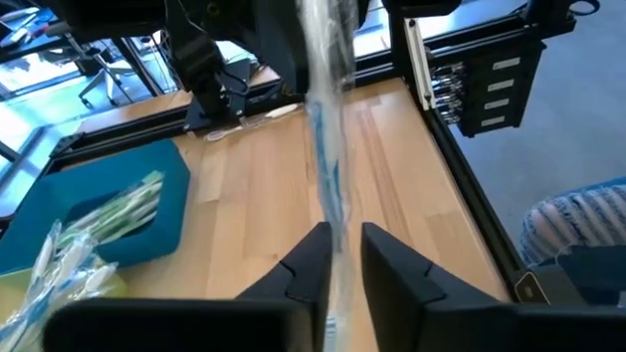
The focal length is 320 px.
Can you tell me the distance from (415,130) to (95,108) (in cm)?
313.2

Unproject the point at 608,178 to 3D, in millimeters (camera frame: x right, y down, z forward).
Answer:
(1140, 10, 1224)

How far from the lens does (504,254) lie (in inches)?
13.22

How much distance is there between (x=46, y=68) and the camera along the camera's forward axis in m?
3.343

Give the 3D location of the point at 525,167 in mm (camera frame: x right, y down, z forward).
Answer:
(900, -35, 1347)

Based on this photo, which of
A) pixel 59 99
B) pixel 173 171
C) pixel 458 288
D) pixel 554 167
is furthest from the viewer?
pixel 59 99

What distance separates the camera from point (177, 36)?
0.494 metres

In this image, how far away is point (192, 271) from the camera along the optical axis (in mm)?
424

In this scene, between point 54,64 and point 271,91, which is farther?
point 54,64

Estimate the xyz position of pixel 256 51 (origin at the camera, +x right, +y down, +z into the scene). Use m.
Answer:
(-0.023, -0.051, 0.133)

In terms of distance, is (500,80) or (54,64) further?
(54,64)

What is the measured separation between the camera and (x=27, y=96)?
136.95 inches

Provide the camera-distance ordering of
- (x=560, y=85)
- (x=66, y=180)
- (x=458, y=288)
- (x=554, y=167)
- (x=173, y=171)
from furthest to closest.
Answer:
(x=560, y=85), (x=554, y=167), (x=66, y=180), (x=173, y=171), (x=458, y=288)

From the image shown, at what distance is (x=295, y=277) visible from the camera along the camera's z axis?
67 millimetres

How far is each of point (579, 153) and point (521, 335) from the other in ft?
5.553

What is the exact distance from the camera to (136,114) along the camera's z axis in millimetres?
727

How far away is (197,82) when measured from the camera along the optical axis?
1.840 feet

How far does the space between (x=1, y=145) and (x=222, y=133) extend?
302.7cm

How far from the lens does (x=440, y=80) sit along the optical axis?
619 millimetres

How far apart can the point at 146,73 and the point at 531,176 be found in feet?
7.310

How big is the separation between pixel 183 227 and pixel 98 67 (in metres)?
3.379

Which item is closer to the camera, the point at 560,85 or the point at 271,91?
the point at 271,91

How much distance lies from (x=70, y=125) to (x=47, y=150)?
280 millimetres
